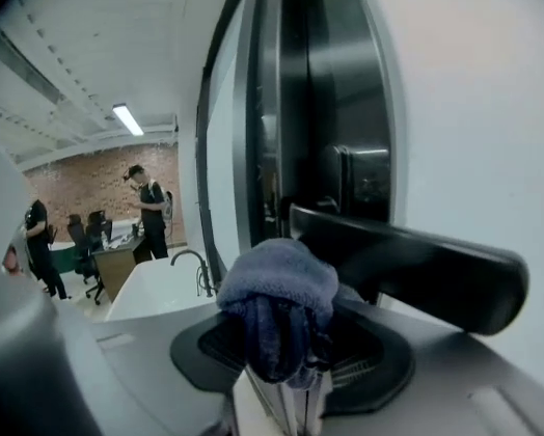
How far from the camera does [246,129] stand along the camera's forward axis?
16.1cm

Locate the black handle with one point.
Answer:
[422,261]

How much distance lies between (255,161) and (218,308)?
0.143 metres

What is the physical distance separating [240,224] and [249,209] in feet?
0.148

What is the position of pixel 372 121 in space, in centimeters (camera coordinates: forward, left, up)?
(8.4, -6.7, 6.7)

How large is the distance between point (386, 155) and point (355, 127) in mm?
33

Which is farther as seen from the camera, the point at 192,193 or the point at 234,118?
the point at 192,193

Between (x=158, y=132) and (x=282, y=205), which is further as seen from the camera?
(x=158, y=132)

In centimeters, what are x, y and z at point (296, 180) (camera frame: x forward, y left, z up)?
(13.5, -2.1, 3.4)

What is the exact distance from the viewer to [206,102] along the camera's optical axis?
4.774ft

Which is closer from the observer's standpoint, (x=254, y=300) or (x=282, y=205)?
(x=254, y=300)

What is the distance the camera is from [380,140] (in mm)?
83

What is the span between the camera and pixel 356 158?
0.328ft

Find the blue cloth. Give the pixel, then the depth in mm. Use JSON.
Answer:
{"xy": [277, 283], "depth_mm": 75}

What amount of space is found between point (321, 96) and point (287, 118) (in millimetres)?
38

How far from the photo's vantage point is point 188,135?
2.290 meters

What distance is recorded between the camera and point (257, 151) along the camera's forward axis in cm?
16.2

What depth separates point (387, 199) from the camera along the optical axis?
0.282ft

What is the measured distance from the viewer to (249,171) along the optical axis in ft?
0.552
